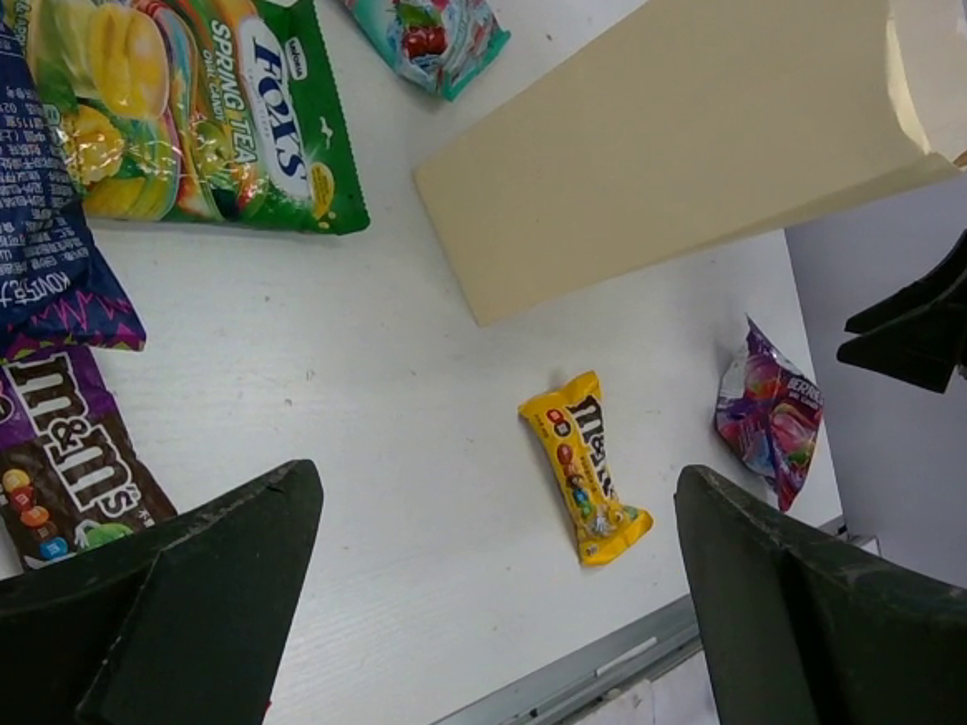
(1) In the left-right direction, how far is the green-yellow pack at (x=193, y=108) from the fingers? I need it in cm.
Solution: 14.6 cm to the left.
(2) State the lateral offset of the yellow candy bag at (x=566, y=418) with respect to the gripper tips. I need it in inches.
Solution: 1.4 in to the right.
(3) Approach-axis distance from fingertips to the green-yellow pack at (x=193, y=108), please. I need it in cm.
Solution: About 21.1 cm.
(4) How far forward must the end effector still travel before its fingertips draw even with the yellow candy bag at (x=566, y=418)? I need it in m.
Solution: About 0.193 m.
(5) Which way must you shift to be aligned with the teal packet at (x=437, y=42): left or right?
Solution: Left.
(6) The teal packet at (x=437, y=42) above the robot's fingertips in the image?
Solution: Yes.
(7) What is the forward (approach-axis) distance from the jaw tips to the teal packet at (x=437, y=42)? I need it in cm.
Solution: About 35.8 cm.
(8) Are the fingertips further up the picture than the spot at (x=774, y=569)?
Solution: Yes.
